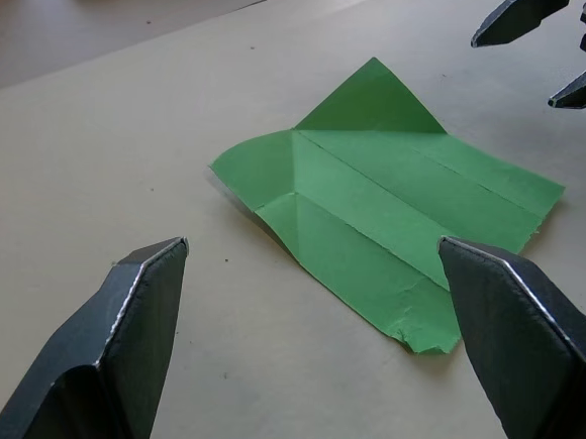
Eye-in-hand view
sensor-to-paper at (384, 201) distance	20.8 cm
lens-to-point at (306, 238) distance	19.1 cm
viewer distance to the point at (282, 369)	15.1 cm
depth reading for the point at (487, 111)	25.3 cm
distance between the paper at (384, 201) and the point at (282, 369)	10.2 cm
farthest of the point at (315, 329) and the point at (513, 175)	The point at (513, 175)
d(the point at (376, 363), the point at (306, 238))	6.5 cm
